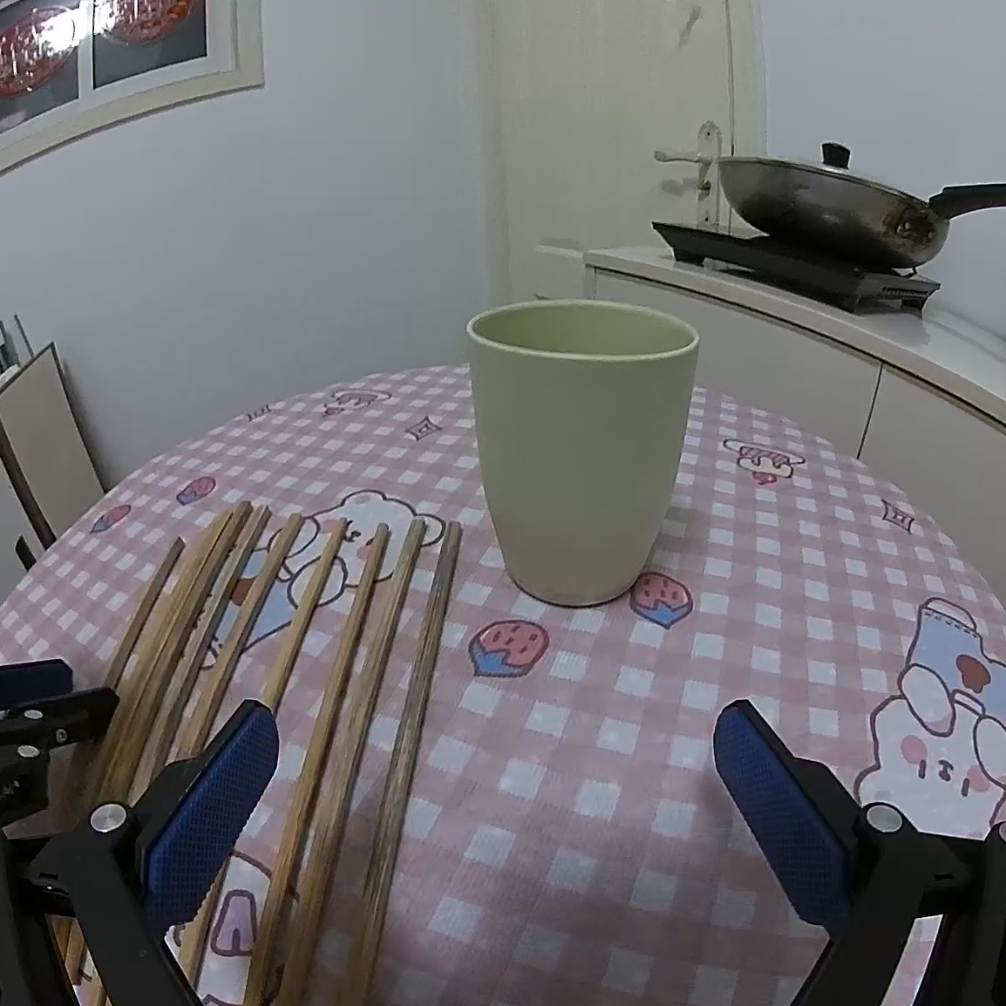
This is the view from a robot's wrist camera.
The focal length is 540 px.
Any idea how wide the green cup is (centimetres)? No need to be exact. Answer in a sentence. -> The estimated width of the green cup is 7 cm.
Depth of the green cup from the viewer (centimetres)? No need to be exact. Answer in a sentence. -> From the look of it, the green cup is 16 cm from the camera.
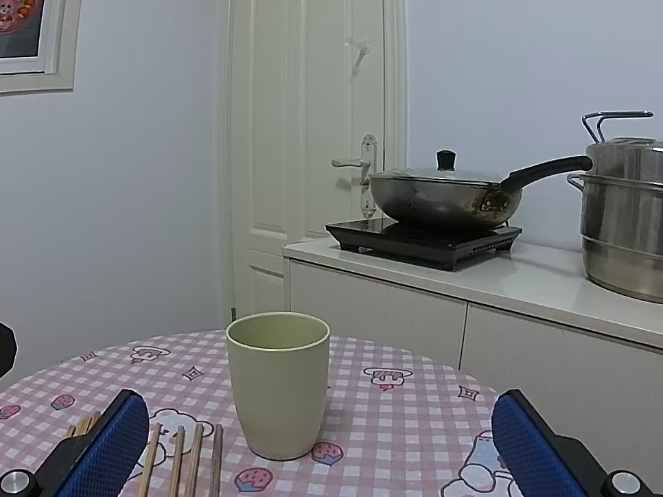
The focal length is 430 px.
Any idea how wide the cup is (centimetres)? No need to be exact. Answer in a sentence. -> The estimated width of the cup is 7 cm.
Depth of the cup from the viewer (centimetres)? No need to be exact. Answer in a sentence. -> From the look of it, the cup is 29 cm from the camera.
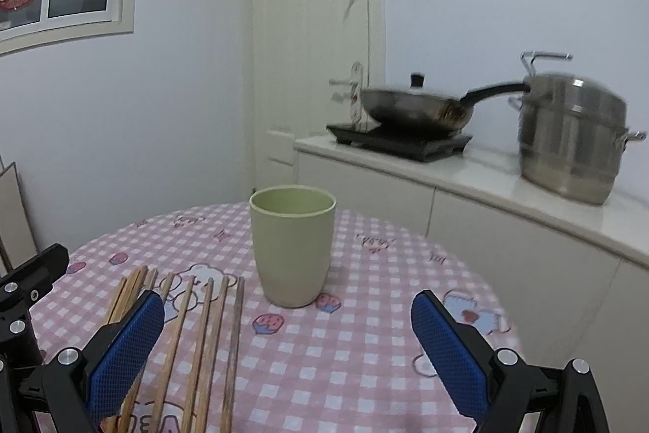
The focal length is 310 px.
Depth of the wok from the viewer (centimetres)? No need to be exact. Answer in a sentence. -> From the look of it, the wok is 62 cm from the camera.
